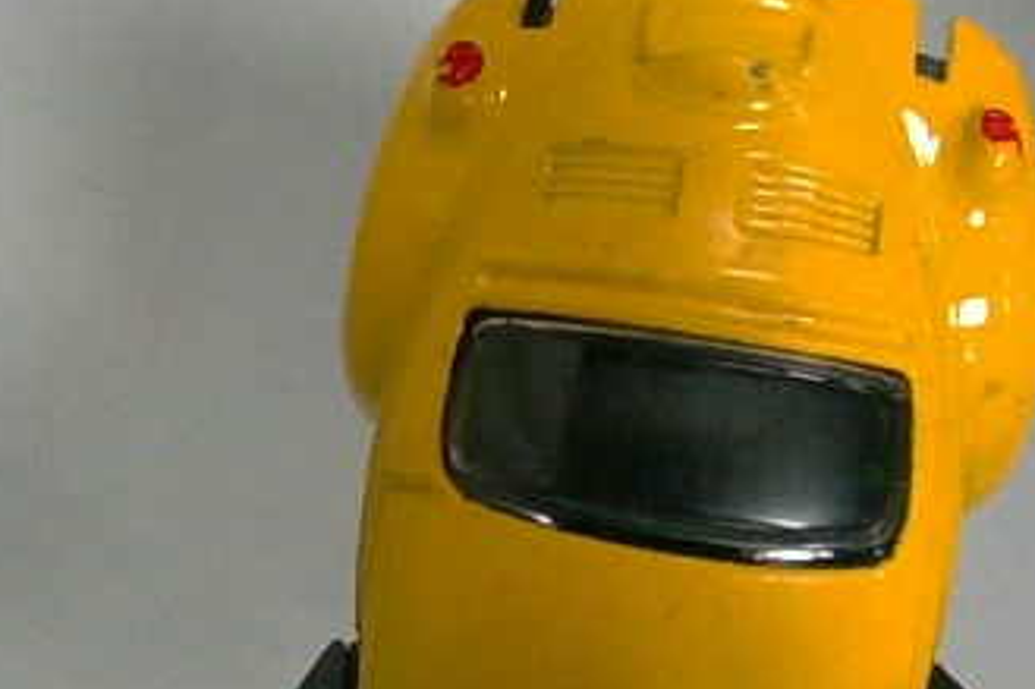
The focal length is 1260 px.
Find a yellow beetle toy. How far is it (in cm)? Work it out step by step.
Location: (703, 281)
Endpoints: (376, 448), (959, 531)
Size in pixels = √((959 − 376)² + (531 − 448)²) = 589 px
True size ≈ 3.6 cm
Depth = focal length × true size ÷ size in pixels = 1260 × 3.6 ÷ 589 = 7.7 cm
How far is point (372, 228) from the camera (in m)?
0.087
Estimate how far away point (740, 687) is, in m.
0.074
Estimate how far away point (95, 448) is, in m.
0.232
